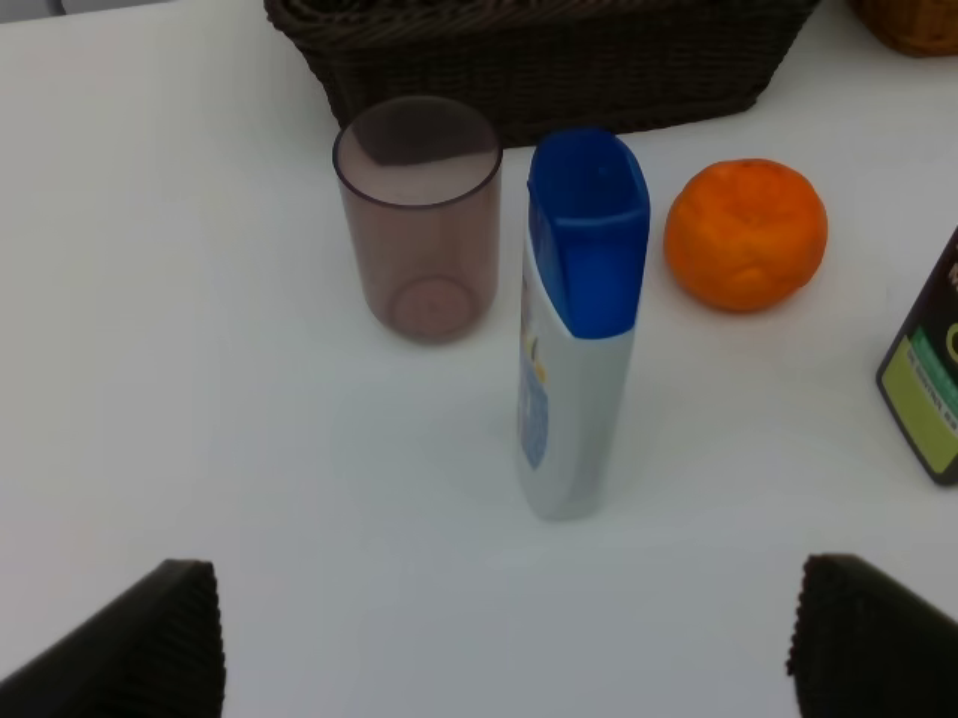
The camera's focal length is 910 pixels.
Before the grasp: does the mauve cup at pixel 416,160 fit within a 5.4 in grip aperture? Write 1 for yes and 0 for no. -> 1
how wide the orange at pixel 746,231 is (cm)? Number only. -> 7.2
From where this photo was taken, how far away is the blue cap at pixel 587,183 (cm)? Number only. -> 26.4
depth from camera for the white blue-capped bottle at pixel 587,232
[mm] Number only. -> 254
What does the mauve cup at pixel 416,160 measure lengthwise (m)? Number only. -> 0.110
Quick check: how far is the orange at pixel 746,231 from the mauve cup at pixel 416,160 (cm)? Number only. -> 15.1
